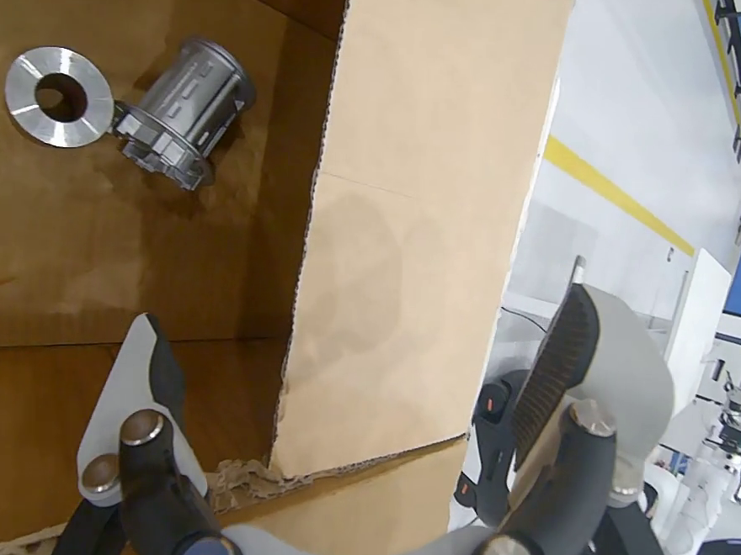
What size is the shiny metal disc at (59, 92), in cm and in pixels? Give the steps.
Physical size: about 4.9 cm
Opposite edges: (59, 47), (59, 146)
Size in the image = 146 - 47 = 99 px
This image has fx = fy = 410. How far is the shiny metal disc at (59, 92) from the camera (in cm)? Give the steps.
Depth = focal length * physical size / size in the image = 410 * 4.9 / 99 = 20.3 cm
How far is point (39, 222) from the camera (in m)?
0.21
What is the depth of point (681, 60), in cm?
246.5
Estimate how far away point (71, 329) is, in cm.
22.8
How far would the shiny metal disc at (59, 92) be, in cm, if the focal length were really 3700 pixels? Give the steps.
Depth = focal length * physical size / size in the image = 3700 * 4.9 / 99 = 183.1 cm
